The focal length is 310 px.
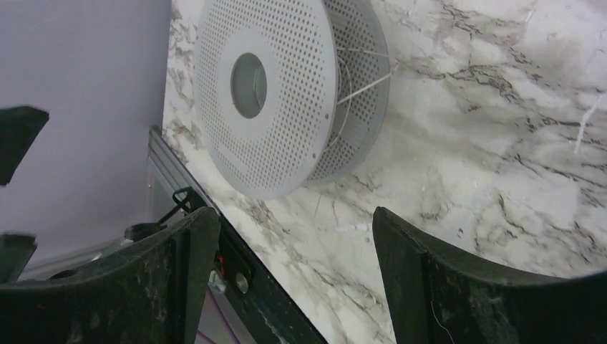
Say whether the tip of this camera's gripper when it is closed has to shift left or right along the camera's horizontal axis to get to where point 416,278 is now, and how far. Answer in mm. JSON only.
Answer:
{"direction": "right", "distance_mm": 38}

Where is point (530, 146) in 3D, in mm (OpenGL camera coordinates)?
(135, 16, -184)

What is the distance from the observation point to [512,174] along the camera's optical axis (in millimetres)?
193

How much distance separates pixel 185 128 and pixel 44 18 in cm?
23.7

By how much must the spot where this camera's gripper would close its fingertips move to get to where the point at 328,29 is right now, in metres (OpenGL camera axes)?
(0.020, 0.109, -0.045)

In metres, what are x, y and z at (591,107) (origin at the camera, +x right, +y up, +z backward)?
(0.152, 0.035, -0.163)

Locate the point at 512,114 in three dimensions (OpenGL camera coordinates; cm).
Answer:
(12.7, 3.6, -18.8)

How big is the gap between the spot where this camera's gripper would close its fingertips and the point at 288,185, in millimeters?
98

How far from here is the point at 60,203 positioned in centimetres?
59.4

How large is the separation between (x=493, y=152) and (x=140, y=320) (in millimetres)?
209

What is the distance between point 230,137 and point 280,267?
0.596 feet

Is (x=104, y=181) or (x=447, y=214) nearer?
(x=447, y=214)

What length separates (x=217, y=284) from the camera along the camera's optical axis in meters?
0.519

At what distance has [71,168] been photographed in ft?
1.876

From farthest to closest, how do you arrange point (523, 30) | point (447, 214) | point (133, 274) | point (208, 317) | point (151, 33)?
point (208, 317), point (151, 33), point (447, 214), point (523, 30), point (133, 274)

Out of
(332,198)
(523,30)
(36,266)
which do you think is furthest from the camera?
(36,266)

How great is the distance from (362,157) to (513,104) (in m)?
0.117

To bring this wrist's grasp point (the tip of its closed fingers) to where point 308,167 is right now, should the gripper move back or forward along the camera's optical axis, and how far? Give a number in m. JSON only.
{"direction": "forward", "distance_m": 0.079}

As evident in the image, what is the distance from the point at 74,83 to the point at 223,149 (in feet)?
1.223

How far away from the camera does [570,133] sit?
0.558 ft

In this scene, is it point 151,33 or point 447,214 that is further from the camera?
point 151,33

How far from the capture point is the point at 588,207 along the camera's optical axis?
0.557 ft

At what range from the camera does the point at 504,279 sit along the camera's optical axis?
6.1cm

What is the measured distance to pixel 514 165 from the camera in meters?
0.191

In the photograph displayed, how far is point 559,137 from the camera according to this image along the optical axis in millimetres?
174

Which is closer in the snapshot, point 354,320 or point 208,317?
point 354,320

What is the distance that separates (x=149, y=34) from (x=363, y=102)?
45.3 centimetres
